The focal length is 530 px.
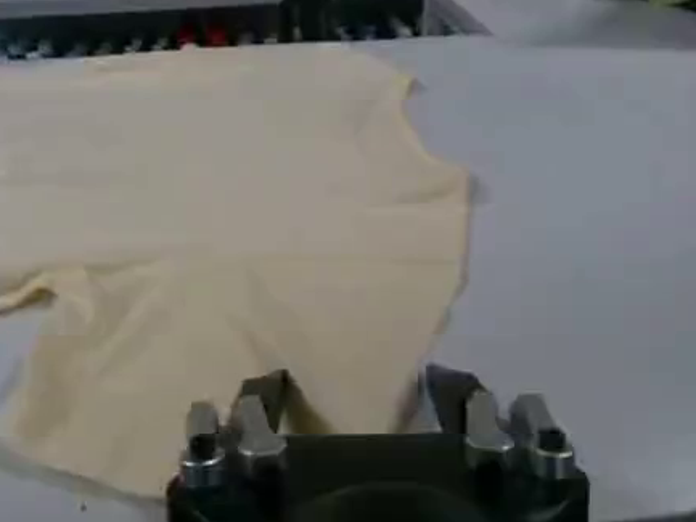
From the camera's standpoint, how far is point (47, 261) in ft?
0.94

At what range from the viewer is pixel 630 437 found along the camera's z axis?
0.21 m

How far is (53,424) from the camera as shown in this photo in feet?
0.68

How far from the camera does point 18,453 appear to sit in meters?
0.20

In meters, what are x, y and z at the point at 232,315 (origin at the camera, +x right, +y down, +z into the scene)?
(-0.055, 0.026, 0.254)

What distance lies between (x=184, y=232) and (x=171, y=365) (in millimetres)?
103

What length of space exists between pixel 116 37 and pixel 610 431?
146.2 cm

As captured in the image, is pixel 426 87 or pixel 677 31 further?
pixel 677 31

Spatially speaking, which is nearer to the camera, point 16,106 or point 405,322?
point 405,322

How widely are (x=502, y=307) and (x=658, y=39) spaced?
0.54 meters

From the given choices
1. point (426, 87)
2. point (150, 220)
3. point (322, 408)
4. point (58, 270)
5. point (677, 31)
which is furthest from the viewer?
point (677, 31)

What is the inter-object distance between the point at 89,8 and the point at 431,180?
1329 mm

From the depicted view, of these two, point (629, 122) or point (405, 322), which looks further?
point (629, 122)

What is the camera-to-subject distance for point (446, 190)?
350 millimetres

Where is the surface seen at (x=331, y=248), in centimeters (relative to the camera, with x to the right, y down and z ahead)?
(-0.9, -0.7, 29.8)

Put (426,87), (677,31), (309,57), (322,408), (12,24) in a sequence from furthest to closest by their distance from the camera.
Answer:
1. (12,24)
2. (677,31)
3. (309,57)
4. (426,87)
5. (322,408)

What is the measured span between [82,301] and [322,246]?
12.6 centimetres

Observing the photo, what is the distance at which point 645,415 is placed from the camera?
0.705 feet

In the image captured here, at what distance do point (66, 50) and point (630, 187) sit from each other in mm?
1382

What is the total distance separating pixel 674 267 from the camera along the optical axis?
0.29 m

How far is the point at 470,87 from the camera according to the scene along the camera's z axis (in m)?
0.49

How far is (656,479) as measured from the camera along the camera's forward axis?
19.3cm

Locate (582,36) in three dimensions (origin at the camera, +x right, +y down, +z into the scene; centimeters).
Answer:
(27.6, -26.4, 63.1)
